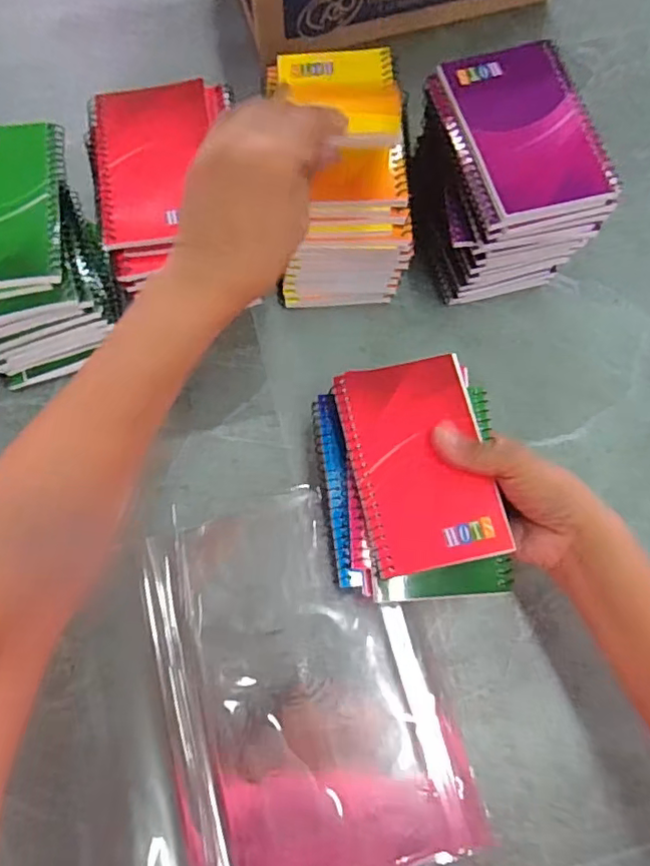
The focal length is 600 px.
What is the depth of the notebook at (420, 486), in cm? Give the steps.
Endpoints: (397, 365), (447, 567)
Real size: about 12.8 cm
Size in pixels = sqrt((447 - 397)^2 + (567 - 365)^2) = 208 px
Distance = focal length * real size / size in pixels = 600 * 12.8 / 208 = 36.9 cm
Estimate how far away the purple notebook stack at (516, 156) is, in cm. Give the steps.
Endpoints: (475, 54), (538, 287)
Real size: about 18.2 cm
Size in pixels = sqrt((538 - 475)^2 + (287 - 54)^2) = 241 px
Distance = focal length * real size / size in pixels = 600 * 18.2 / 241 = 45.3 cm
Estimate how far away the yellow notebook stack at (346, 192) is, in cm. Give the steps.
Endpoints: (333, 50), (351, 305)
Real size: about 19.8 cm
Size in pixels = sqrt((351 - 333)^2 + (305 - 50)^2) = 256 px
Distance = focal length * real size / size in pixels = 600 * 19.8 / 256 = 46.4 cm
